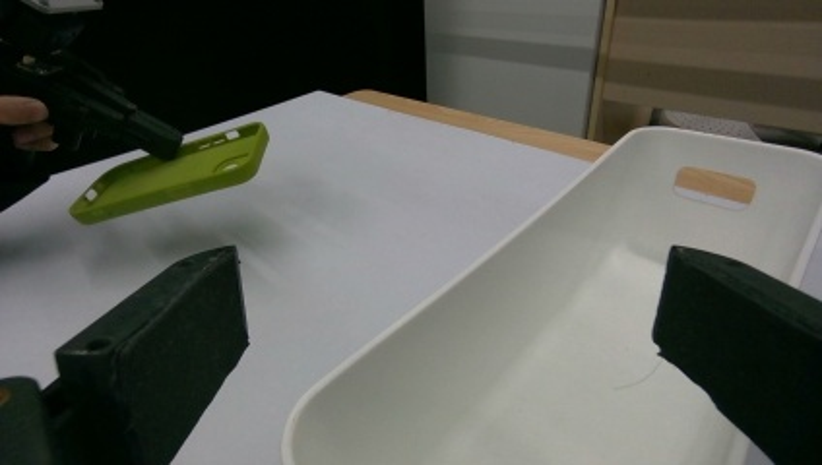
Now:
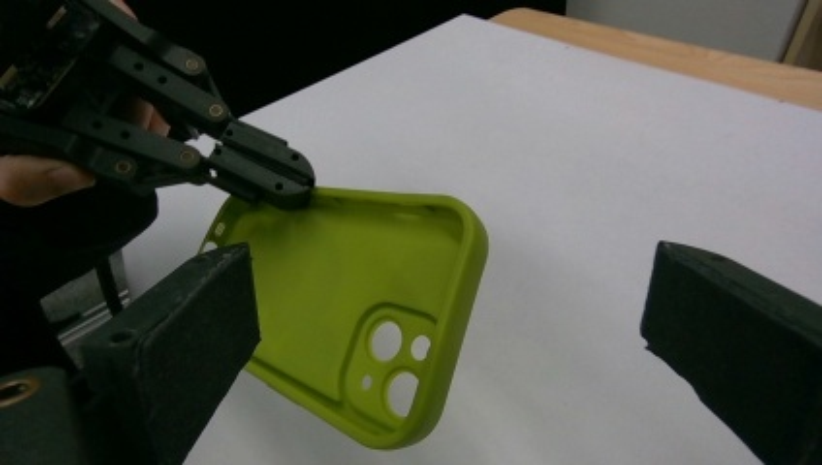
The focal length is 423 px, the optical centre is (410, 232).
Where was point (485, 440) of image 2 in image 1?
[274, 339]
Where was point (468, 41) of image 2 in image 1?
[318, 107]
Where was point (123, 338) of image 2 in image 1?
on the gripper
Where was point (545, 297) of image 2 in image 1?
[337, 255]
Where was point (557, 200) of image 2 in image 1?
[360, 201]
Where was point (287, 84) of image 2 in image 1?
hidden
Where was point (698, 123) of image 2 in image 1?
[464, 154]
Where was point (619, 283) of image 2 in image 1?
[389, 243]
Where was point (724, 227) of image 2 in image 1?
[463, 209]
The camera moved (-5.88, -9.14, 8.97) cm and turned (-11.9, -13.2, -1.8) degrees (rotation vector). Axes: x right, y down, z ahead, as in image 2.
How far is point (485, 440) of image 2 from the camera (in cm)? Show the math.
Same point in image 1: (274, 339)
Lens distortion: small
Without the rotation = (274, 339) rotated by (11.9, 13.2, 1.8) degrees = (377, 243)
Shift in y = 243 - 440 = -197 px
Pixels from centre = 243 - 232 = 11 px
Depth = (focal length × move down - pixels from centre × move ahead) / shift = (423 × (-9.14) - 11 × 8.97) / (-197) = (-3866.22 - 98.67) / (-197) = -3964.89 / (-197) = 20.1 cm
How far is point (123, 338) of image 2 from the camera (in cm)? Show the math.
Same point in image 1: it moves with the camera, so can't triangulate
Depth by eye ≈ 5.9 cm
